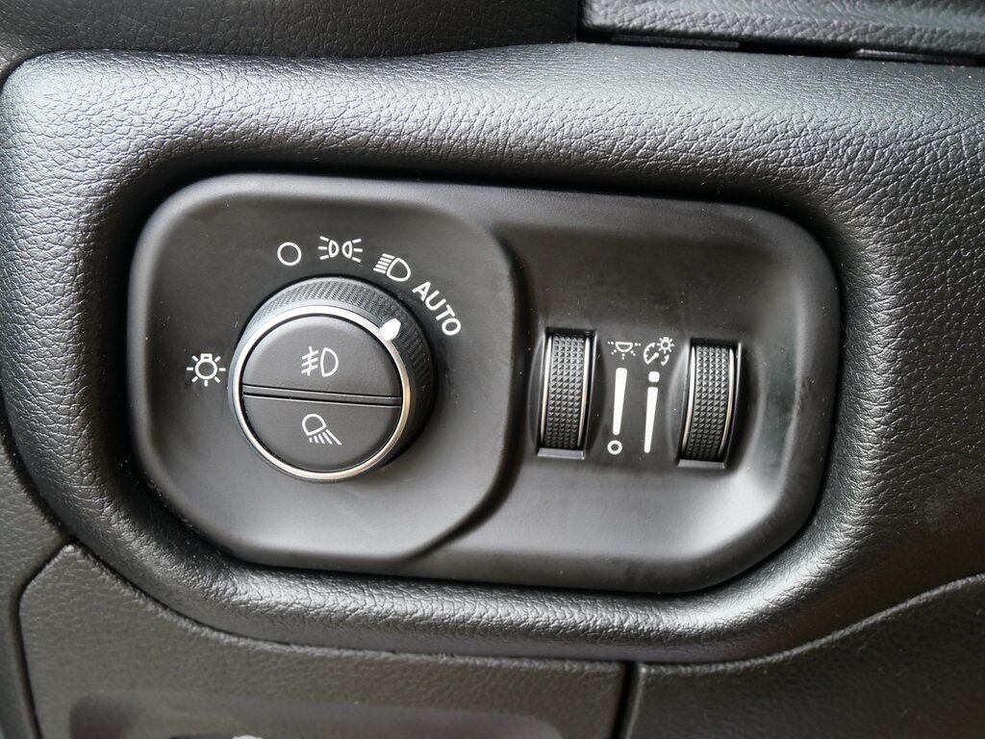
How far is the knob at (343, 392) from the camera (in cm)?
23.5
